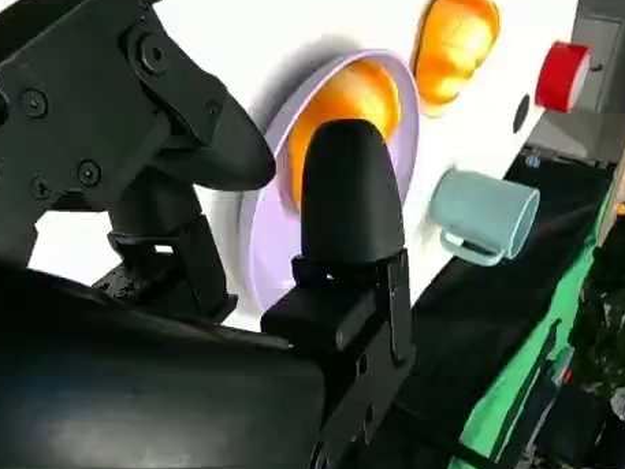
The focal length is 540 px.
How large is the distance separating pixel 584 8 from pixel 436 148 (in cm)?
163.6

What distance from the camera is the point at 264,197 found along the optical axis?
0.32 metres

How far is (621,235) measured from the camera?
11.698 ft

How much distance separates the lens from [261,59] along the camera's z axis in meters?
0.29

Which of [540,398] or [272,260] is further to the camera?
[540,398]

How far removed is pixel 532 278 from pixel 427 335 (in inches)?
9.46

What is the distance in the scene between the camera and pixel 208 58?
0.26 m

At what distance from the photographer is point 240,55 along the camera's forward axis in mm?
279

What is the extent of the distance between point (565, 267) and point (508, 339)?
0.682ft

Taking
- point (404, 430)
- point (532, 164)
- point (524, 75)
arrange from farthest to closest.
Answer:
point (532, 164) > point (404, 430) > point (524, 75)

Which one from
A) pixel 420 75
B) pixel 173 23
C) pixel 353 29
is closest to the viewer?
pixel 173 23

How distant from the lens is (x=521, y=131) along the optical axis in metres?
0.78

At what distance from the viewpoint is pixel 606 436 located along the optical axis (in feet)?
9.65

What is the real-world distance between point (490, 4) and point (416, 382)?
27.67 inches

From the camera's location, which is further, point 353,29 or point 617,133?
point 617,133

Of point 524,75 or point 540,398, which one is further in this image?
point 540,398

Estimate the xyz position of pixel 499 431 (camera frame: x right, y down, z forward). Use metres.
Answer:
(0.382, 0.403, 1.064)

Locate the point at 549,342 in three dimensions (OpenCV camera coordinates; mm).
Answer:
(525, 240, 1160)

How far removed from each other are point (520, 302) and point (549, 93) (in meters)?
0.42

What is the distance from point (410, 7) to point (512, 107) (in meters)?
0.35

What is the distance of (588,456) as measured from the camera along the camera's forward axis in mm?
2965

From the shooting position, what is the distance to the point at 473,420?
0.90 m

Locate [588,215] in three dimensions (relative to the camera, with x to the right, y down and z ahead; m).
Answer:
(0.576, -0.040, 1.094)
